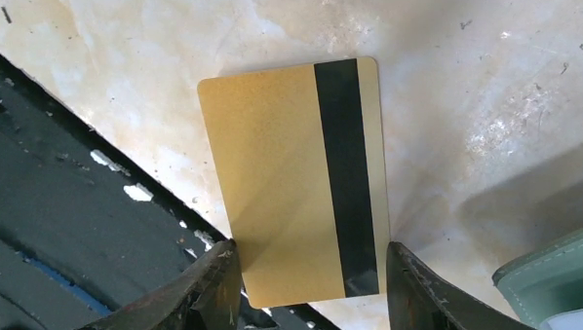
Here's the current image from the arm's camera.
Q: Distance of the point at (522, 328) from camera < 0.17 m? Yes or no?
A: Yes.
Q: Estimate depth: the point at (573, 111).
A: 0.117 m.
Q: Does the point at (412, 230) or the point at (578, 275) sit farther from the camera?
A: The point at (412, 230).
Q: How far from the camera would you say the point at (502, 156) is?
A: 0.126 m.
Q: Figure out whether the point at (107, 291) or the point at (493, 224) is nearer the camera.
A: The point at (493, 224).
